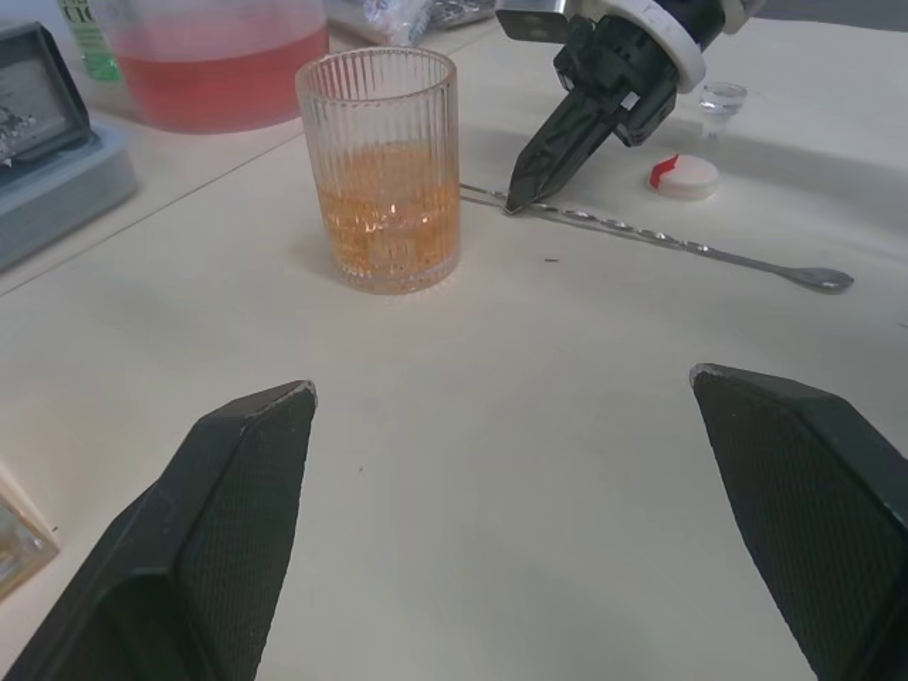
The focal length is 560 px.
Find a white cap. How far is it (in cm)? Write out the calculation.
Location: (685, 178)
Edges: (652, 174), (718, 180)
Apparent span = sqrt((718 - 652)^2 + (180 - 174)^2) = 66 px
True span ≈ 3.8 cm
Distance from the camera = focal length * true span / apparent span = 560 * 3.8 / 66 = 32.2 cm
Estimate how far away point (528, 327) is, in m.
0.249
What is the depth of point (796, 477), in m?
0.072
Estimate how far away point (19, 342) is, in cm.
25.4
